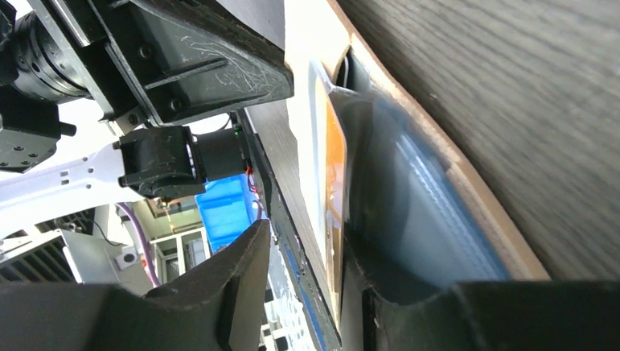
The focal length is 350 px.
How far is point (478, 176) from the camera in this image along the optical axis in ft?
0.228

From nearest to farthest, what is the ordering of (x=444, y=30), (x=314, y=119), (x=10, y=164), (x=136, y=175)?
(x=444, y=30), (x=314, y=119), (x=10, y=164), (x=136, y=175)

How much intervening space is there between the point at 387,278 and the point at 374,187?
0.038 m

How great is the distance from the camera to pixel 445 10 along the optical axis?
0.226 feet

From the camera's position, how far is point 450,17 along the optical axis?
0.068 meters

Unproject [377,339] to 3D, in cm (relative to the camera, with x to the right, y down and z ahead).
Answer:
(1.1, 2.6, 5.4)

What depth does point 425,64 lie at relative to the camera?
0.079m

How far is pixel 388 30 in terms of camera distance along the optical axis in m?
0.090

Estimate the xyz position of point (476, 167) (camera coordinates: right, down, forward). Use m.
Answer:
(0.034, -0.002, 0.070)

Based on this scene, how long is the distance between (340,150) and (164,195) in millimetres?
357

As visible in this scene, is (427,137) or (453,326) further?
(427,137)

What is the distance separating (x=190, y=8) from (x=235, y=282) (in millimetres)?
138

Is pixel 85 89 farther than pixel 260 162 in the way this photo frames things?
No

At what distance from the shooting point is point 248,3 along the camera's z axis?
26.4 cm

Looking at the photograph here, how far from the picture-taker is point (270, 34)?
0.218 metres

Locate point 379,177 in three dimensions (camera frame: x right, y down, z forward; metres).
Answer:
(0.022, 0.001, 0.108)

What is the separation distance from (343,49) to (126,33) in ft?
0.402

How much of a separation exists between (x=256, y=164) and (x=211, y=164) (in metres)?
0.068

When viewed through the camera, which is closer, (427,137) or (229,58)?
(427,137)

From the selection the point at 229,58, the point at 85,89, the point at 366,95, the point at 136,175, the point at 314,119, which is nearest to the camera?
the point at 366,95

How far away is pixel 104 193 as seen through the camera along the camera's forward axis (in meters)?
0.394

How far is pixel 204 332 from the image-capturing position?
0.052m
